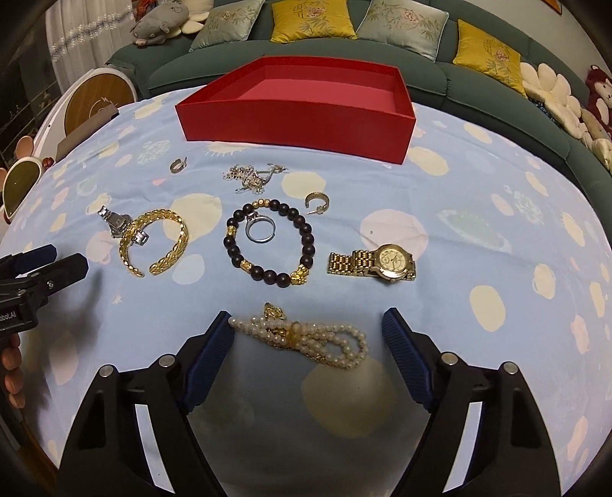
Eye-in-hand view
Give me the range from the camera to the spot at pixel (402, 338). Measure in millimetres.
Depth: 90 mm.

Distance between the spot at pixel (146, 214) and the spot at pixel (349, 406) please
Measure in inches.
The distance is about 8.0 in.

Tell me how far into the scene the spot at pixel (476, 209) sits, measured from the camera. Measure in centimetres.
The spot at pixel (476, 209) sits about 16.7 cm away.

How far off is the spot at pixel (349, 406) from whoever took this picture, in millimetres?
Around 95 mm.

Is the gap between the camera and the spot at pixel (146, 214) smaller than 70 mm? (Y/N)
N

